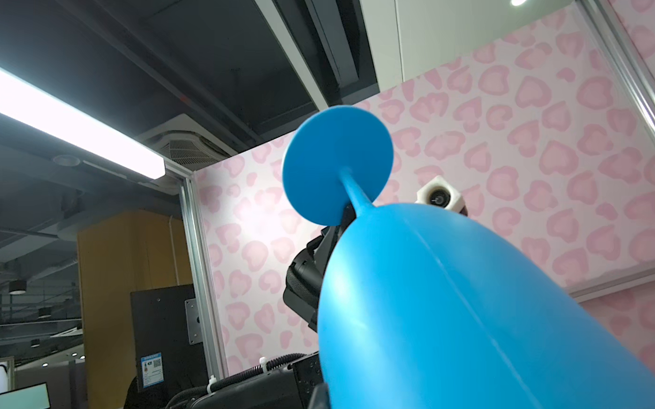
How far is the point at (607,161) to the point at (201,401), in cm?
~82.3 cm
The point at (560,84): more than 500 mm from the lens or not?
Yes
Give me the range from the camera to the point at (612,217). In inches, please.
~23.2 in
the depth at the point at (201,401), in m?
~0.391 m
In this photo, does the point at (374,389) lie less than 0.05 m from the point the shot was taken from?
No
